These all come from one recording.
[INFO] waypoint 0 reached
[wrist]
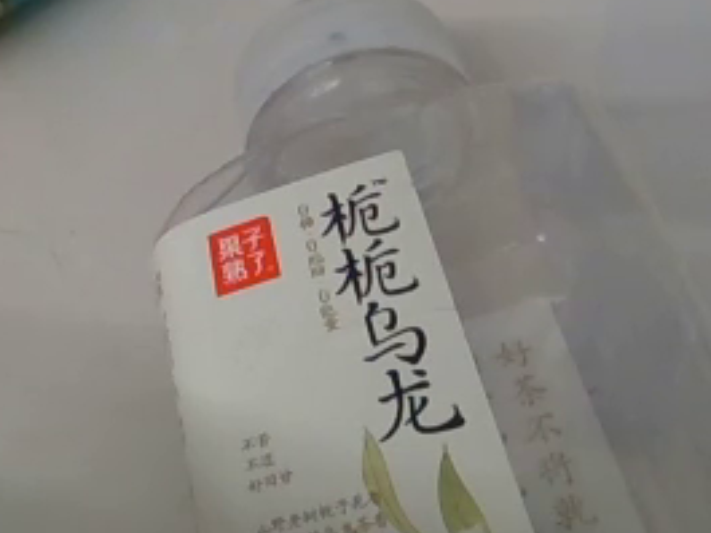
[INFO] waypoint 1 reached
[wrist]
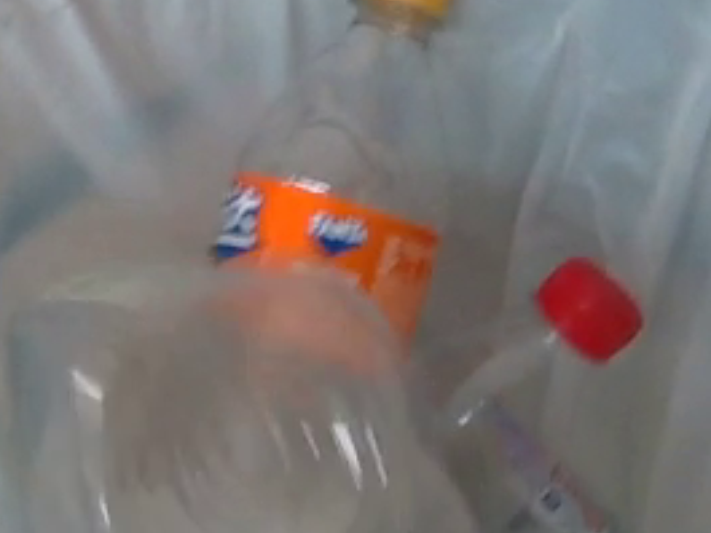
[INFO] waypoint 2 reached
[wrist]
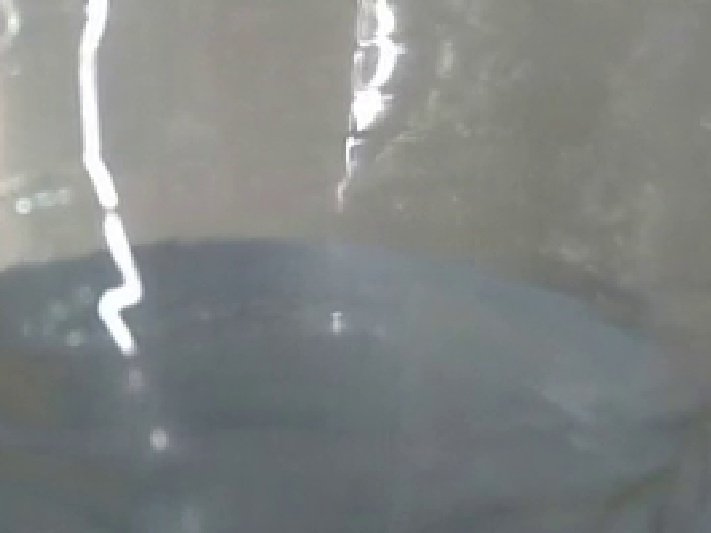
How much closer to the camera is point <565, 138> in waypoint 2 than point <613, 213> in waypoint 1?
19.6 cm

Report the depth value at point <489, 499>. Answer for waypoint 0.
11.8 cm

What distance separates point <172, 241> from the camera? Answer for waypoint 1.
39.1 cm

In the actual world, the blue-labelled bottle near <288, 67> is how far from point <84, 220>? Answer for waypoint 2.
4.2 cm

